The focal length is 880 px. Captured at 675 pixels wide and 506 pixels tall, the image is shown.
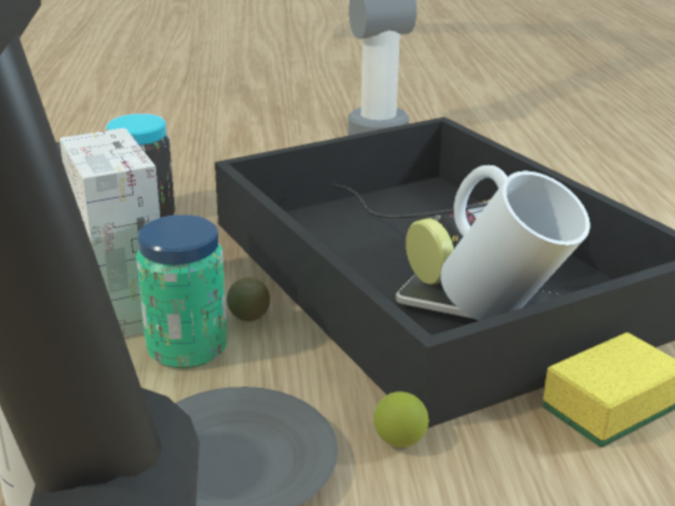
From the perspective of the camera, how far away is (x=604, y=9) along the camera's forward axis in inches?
74.95

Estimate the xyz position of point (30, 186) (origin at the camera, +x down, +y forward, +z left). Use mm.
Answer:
(-20, 260, 93)

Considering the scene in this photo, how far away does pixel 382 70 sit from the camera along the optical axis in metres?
1.147

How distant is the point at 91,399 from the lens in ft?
0.965

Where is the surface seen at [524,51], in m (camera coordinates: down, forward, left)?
(-0.363, 1.609, -0.336)

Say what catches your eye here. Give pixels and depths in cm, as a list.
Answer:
- jar (182,291): 69.1 cm
- ball (248,299): 77.5 cm

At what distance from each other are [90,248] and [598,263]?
0.682m

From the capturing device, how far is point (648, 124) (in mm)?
1271

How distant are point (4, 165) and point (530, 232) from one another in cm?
48.3

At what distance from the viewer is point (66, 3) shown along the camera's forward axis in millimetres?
1992

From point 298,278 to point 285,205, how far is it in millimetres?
204

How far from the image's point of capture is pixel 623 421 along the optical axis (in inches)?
25.88

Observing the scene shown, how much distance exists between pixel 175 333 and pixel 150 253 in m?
0.071

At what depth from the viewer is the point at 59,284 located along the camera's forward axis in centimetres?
27.4

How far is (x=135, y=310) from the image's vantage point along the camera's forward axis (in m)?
0.763
